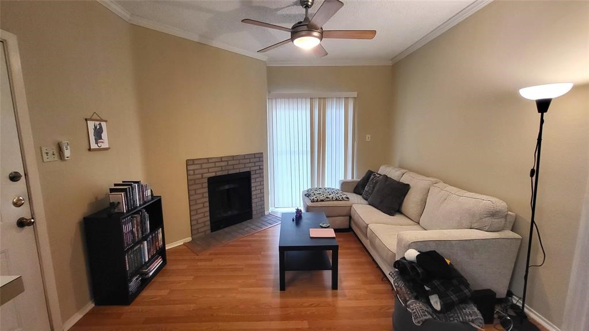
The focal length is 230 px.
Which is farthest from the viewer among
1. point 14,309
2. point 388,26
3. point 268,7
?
point 388,26

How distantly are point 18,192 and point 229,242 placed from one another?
1.98m

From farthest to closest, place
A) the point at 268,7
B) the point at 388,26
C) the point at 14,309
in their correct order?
the point at 388,26 → the point at 268,7 → the point at 14,309

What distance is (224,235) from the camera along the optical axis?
3219 millimetres

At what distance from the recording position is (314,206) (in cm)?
323

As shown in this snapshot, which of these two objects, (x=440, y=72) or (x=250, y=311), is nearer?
(x=250, y=311)

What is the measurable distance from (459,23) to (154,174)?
373 centimetres

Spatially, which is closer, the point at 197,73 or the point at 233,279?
the point at 233,279

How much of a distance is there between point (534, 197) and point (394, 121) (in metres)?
2.61

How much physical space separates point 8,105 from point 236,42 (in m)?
2.34

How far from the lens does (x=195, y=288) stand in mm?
2160

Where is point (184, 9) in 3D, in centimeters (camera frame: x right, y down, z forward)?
(-109, -154, 229)

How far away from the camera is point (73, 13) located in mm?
1819

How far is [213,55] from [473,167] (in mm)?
3318

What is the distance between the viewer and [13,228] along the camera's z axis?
144 cm

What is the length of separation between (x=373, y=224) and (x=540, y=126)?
1532 mm

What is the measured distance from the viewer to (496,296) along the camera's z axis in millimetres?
1743

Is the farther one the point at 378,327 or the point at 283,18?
the point at 283,18

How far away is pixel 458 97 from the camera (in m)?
2.45

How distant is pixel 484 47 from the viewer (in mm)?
2113

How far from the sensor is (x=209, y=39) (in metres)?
3.01

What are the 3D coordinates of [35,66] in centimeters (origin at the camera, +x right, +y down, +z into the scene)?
(-174, -66, 155)

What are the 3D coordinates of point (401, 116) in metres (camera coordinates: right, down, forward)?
(1.72, -0.79, 3.72)
